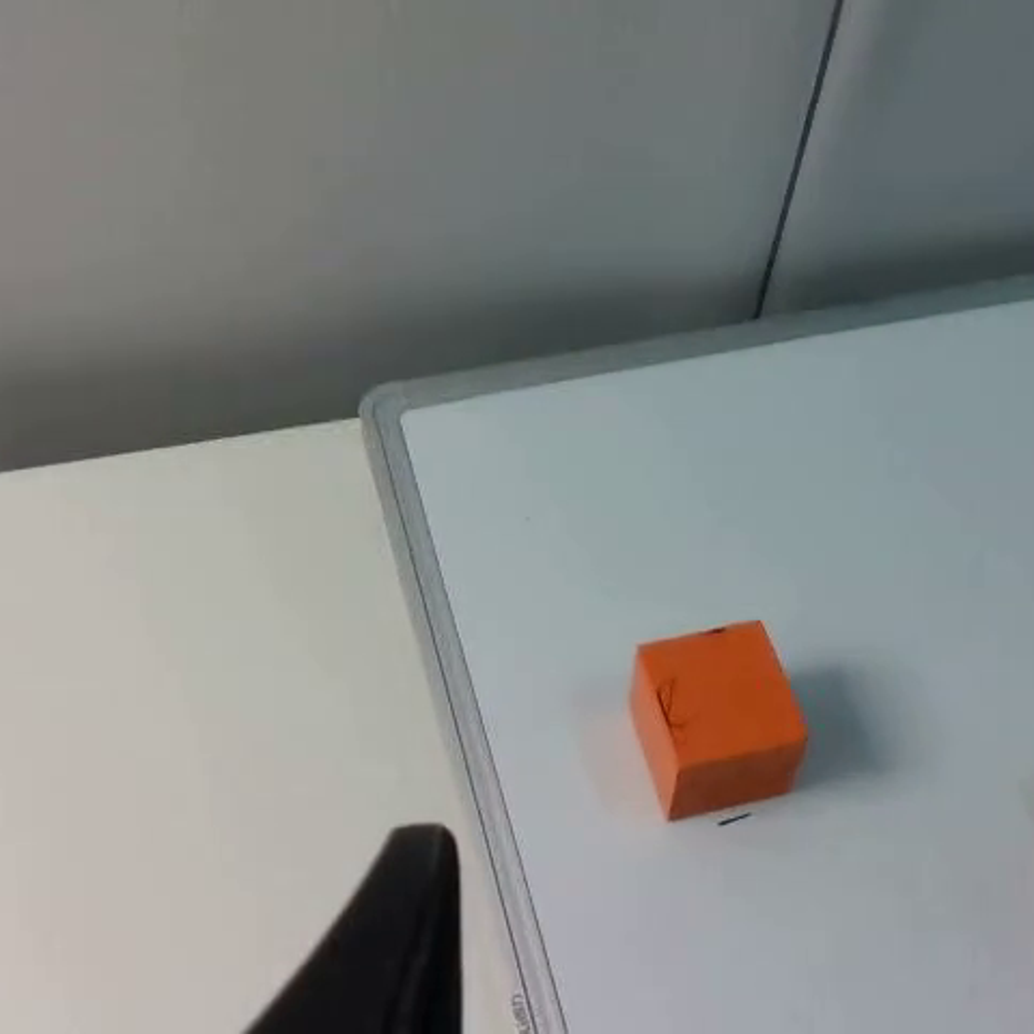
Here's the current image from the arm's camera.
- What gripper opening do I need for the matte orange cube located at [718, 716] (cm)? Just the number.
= 6.3
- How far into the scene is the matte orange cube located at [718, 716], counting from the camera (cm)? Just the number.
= 47.3
